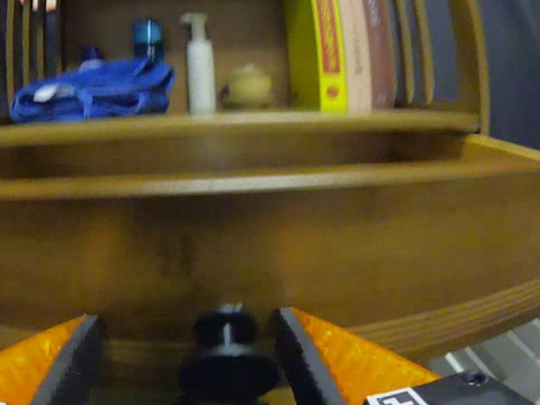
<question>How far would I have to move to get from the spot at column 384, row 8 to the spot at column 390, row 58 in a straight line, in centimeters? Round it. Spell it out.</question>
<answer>ten centimetres</answer>
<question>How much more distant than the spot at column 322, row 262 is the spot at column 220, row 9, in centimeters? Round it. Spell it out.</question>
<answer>forty-eight centimetres</answer>
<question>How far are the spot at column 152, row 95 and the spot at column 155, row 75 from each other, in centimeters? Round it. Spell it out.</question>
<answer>five centimetres</answer>
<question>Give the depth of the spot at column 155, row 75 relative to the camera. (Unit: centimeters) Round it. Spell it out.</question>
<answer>forty-six centimetres</answer>
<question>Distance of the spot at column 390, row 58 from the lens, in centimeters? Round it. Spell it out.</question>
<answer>fifty-two centimetres</answer>
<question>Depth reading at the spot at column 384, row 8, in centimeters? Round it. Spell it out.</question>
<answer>fifty centimetres</answer>
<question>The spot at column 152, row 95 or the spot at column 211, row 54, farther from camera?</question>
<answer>the spot at column 211, row 54</answer>
